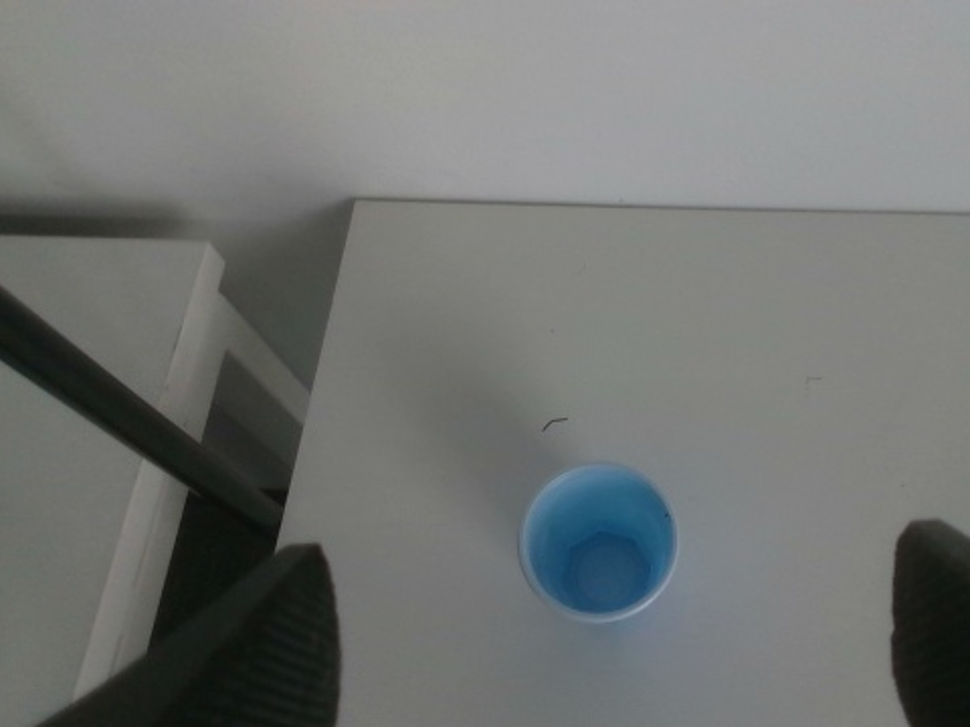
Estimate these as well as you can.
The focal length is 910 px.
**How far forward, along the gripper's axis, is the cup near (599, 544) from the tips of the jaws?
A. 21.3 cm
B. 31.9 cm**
B

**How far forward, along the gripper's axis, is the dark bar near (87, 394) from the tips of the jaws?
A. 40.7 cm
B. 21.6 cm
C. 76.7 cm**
B

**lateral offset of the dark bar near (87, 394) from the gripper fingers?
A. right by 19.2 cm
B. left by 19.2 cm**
B

